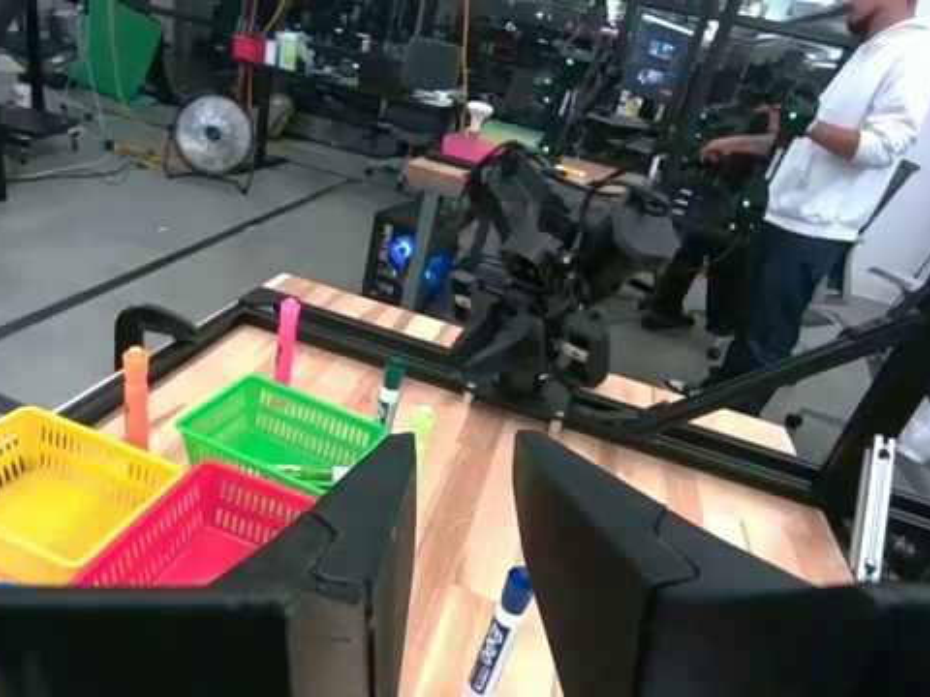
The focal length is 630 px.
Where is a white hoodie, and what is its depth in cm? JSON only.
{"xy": [828, 186], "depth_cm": 176.4}
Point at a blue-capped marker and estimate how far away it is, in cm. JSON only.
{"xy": [510, 599], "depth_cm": 35.4}
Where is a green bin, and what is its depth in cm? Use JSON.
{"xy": [260, 426], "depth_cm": 61.4}
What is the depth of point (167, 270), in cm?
288.1
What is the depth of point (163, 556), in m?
0.448
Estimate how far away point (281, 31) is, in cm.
382.3
